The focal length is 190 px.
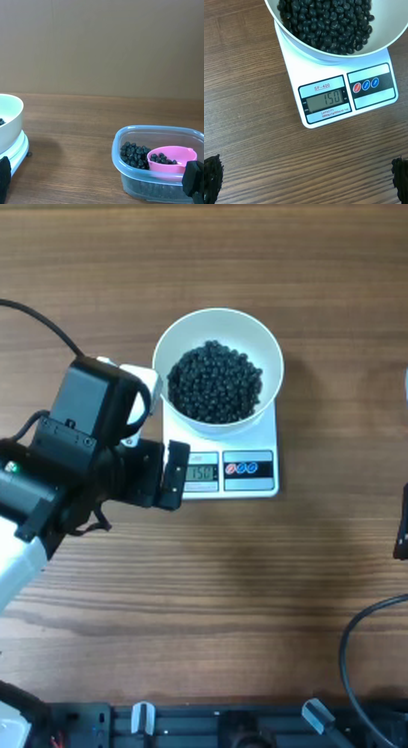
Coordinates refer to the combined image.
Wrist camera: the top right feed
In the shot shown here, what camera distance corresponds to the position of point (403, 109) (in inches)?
11.50

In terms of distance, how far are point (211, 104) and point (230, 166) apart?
0.301 ft

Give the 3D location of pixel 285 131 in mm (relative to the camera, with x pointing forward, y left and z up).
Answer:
(273, 29, -44)

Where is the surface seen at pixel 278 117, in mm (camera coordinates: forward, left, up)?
(273, 39, -23)

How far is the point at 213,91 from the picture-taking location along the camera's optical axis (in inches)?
10.52

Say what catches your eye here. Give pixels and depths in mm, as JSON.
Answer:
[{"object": "bowl", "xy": [397, 33], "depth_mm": 189}]

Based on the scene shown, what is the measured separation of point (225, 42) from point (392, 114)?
278 mm

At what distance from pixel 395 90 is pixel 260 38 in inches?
8.58

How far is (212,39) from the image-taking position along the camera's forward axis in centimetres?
27.2

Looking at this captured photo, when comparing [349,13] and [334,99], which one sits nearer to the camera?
[349,13]

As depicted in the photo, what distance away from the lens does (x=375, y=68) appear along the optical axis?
268 millimetres

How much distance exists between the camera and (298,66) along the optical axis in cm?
25.6

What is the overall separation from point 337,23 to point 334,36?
0.015 meters

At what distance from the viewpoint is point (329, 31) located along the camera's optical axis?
227 mm

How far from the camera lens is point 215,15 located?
10.80 inches

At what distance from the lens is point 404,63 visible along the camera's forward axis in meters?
0.297

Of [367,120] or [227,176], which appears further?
[367,120]

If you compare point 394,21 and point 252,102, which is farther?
point 252,102
